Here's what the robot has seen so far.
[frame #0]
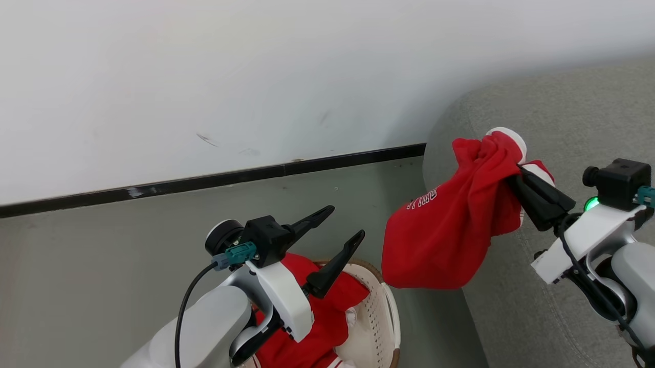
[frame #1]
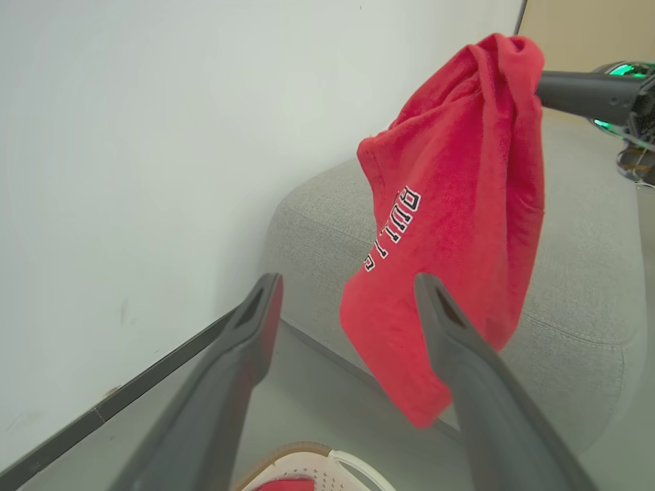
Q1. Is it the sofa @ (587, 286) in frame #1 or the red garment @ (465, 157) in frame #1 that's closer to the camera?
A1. the red garment

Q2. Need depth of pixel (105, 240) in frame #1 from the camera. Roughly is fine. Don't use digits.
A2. four hundred fifty-four millimetres

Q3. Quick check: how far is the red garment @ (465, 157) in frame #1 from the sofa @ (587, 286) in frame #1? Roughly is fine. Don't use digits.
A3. three hundred one millimetres

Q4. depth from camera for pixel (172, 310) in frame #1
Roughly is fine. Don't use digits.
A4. five hundred ninety-six millimetres

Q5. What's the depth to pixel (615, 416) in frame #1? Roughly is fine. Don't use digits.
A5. three hundred thirty-six millimetres

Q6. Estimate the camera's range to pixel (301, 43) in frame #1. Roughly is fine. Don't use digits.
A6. five hundred fifty-six millimetres

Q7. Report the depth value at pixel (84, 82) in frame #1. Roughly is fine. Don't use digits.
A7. three hundred sixty-one millimetres

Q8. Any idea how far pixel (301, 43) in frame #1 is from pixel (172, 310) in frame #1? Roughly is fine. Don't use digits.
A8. five hundred six millimetres

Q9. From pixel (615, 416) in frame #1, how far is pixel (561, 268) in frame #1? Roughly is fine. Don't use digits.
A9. one hundred seventy millimetres

